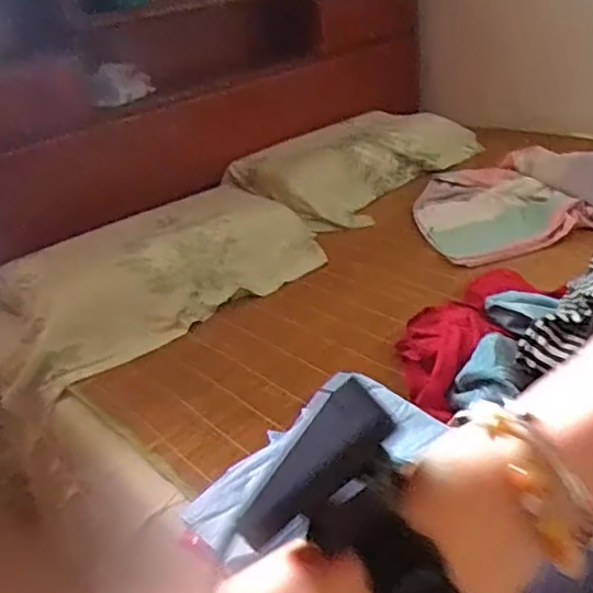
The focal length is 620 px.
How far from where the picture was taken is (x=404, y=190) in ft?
4.635

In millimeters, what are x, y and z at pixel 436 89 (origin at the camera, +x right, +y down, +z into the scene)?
(438, -647, 1940)

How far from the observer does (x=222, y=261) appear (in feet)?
3.652

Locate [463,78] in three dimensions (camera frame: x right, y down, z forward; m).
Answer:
(0.515, -0.670, 1.908)

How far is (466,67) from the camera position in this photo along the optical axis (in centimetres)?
189.3

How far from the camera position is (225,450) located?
0.822 metres

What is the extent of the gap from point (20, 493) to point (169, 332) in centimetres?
43.1

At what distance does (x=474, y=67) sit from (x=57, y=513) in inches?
65.39

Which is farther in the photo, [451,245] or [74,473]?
[451,245]

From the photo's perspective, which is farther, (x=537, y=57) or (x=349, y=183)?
(x=537, y=57)

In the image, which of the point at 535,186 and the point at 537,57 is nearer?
the point at 535,186

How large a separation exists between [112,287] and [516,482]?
825 mm

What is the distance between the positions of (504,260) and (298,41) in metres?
1.127

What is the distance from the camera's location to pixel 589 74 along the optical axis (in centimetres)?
178.8

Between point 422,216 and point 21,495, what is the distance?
934mm

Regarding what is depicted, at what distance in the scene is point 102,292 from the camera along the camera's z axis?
943 mm

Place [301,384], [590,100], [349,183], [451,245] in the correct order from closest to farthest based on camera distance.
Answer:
[301,384] → [451,245] → [349,183] → [590,100]

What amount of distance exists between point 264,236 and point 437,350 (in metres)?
0.517

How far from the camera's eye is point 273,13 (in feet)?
5.927

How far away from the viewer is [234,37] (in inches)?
69.19

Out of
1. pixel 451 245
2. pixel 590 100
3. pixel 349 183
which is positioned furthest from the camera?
pixel 590 100

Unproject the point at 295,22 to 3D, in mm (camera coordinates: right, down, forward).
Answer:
(-2, -828, 1875)

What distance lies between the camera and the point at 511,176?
132.5cm
